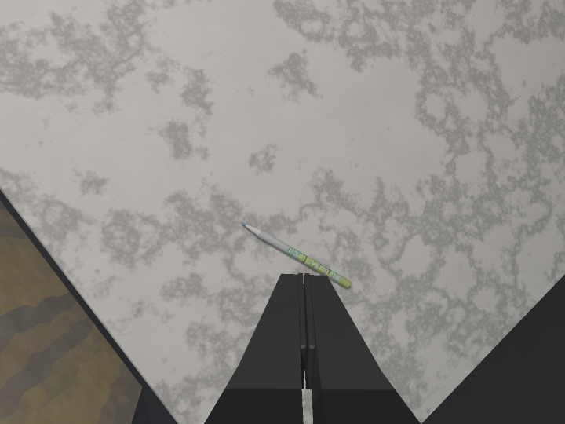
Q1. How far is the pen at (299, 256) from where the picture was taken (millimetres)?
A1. 367 millimetres

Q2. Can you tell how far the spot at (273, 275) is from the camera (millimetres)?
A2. 368 millimetres

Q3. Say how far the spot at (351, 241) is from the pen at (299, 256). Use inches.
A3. 2.8 inches

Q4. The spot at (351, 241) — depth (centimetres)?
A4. 39.5 centimetres

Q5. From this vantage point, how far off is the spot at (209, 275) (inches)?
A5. 13.8 inches

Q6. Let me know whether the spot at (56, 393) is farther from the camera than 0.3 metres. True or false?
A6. true

